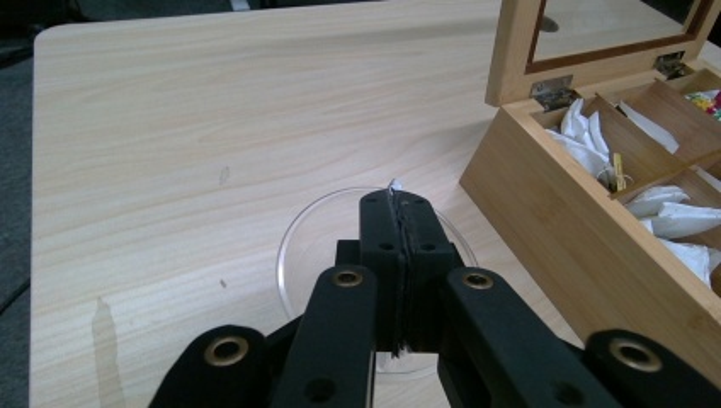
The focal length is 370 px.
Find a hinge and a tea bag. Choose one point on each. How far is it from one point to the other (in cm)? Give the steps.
Hinge: pixel (551, 92), depth ≈ 24.5 cm
Tea bag: pixel (682, 220), depth ≈ 20.0 cm
Difference across the image ≈ 9.6 cm
Depth difference = 24.5 - 20.0 = 4.5 cm
Distance = √(difference across the image² + depth difference²) = √(9.6² + 4.5²) = 10.6 cm
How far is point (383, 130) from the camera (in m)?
0.311
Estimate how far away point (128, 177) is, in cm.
24.6
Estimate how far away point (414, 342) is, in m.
0.085
